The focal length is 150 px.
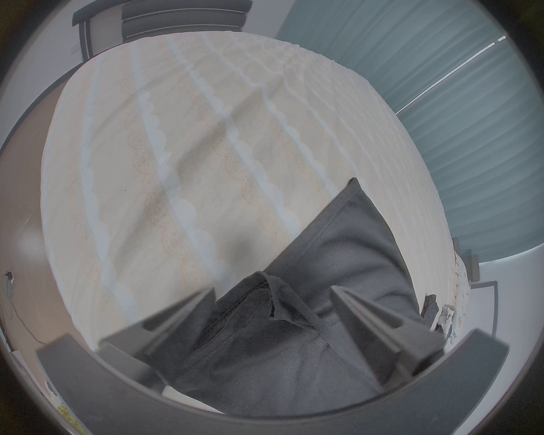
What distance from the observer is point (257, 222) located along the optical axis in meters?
0.128

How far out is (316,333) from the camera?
0.111 m

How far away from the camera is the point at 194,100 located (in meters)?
0.131

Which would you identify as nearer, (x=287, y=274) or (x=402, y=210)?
(x=287, y=274)

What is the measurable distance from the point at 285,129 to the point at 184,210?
15.3cm

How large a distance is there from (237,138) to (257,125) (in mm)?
35

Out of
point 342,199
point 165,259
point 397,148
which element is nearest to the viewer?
point 165,259

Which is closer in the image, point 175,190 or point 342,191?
point 175,190

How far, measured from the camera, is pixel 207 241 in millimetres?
108

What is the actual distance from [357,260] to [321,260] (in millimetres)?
54

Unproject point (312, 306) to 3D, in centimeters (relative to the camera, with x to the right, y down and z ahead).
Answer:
(3.7, 8.2, 12.0)

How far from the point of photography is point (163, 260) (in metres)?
0.091

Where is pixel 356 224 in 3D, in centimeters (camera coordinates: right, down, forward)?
(10.3, 0.8, 16.2)

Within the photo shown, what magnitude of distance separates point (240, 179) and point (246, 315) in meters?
0.114

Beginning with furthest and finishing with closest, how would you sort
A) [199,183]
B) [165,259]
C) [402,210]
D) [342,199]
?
[402,210] → [342,199] → [199,183] → [165,259]

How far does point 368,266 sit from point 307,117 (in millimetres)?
228

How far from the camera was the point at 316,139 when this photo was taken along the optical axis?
7.47 inches

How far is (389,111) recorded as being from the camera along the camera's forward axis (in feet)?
1.933

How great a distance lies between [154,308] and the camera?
7.9 cm

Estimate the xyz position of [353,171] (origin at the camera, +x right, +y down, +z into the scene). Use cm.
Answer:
(12.6, -7.1, 20.4)

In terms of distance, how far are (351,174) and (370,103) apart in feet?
1.720

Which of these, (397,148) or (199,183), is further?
(397,148)

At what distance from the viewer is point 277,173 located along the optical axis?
0.486 ft
